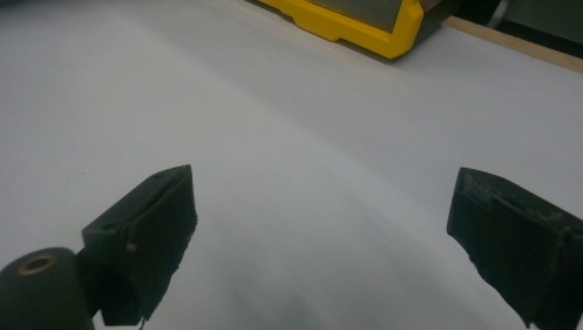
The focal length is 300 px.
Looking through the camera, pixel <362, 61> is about 29.8 centimetres away.
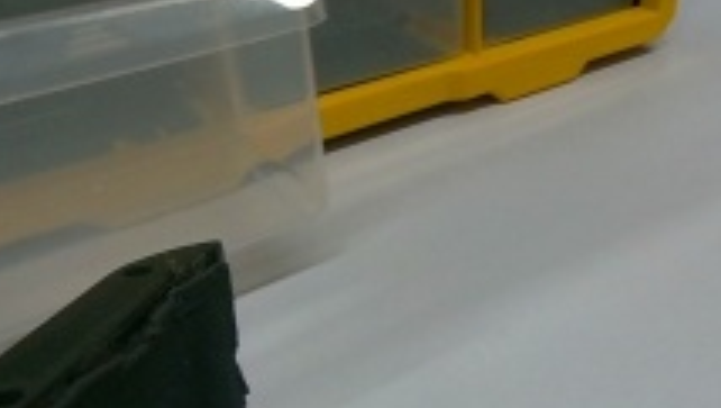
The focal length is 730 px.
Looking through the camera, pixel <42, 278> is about 21.4 centimetres away.
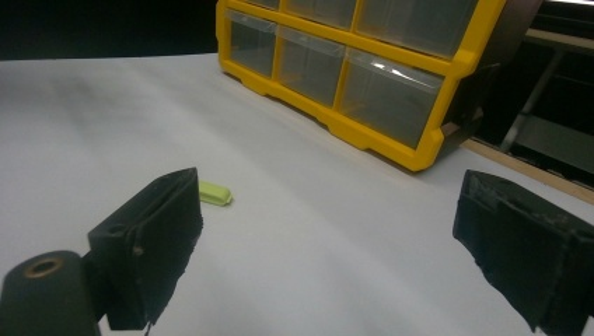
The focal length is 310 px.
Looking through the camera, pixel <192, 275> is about 19.0 centimetres away.
